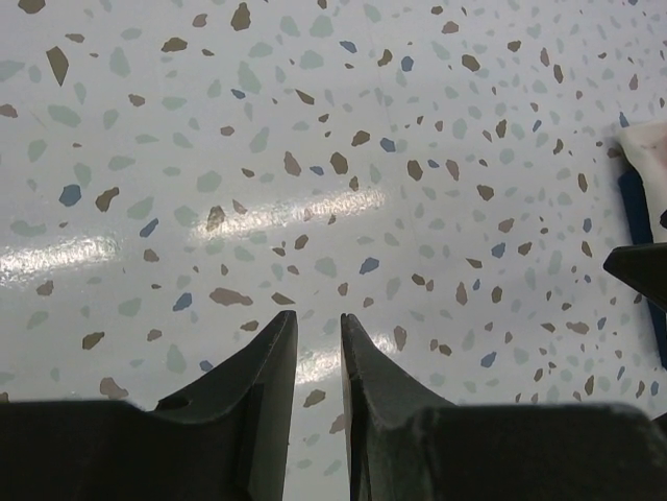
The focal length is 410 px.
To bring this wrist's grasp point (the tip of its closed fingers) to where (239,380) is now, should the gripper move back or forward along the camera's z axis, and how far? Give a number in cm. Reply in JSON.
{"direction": "back", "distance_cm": 6.3}

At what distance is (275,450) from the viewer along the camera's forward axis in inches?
4.57

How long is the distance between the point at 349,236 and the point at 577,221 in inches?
10.13

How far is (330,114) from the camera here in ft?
1.116

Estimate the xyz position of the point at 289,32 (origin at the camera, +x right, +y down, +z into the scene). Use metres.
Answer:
(-0.042, -0.183, 0.334)

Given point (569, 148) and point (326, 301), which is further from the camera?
point (569, 148)

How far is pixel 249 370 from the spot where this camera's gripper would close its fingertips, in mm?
58

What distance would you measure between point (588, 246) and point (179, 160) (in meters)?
0.405

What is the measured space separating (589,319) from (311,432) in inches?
12.10

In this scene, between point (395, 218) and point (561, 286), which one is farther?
point (561, 286)

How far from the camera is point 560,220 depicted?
0.415 meters

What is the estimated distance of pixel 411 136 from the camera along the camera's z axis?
0.364 metres

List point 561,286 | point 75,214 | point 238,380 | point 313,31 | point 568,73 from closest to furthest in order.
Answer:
point 238,380 < point 75,214 < point 313,31 < point 561,286 < point 568,73

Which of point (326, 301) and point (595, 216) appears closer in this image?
point (326, 301)

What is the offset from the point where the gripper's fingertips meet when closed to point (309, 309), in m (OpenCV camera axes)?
(-0.017, 0.019, 0.173)

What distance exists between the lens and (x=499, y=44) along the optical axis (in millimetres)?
407

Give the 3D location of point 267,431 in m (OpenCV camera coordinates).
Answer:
(-0.018, 0.043, 0.097)

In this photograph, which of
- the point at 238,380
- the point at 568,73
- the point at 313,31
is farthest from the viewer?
the point at 568,73

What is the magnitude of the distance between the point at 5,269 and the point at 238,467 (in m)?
0.274

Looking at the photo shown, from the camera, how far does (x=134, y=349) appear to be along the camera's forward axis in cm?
27.9

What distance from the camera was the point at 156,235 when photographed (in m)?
0.289

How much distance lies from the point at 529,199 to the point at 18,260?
1.402 feet

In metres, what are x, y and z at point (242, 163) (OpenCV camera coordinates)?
(-0.076, -0.070, 0.313)

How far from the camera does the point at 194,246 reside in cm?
29.7

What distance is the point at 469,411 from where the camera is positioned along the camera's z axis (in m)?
0.033

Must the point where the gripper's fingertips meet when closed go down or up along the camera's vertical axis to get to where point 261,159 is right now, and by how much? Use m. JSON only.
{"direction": "up", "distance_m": 0.098}

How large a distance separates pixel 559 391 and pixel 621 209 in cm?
21.4
